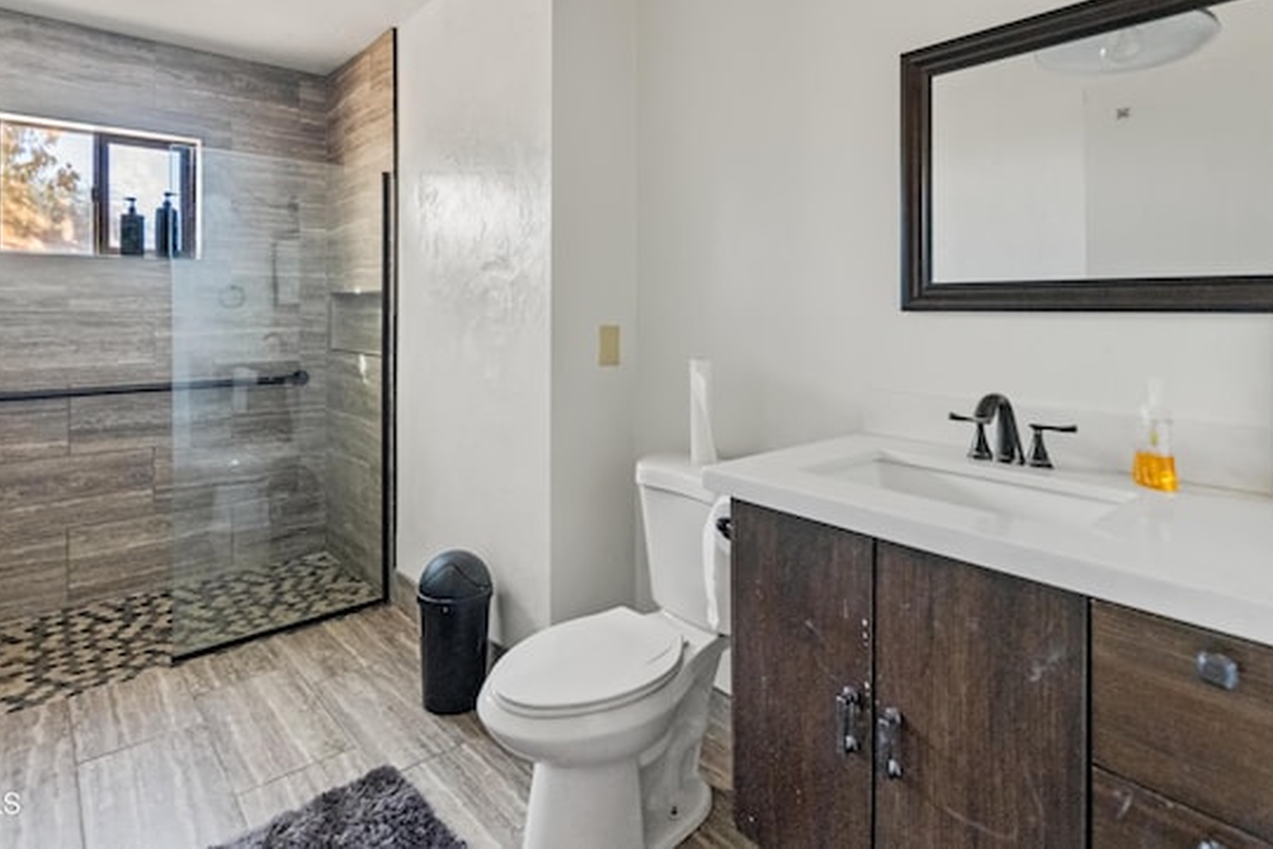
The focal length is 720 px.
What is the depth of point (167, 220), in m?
3.150
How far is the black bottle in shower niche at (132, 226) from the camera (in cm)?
310.0
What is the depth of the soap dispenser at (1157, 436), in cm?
130.1
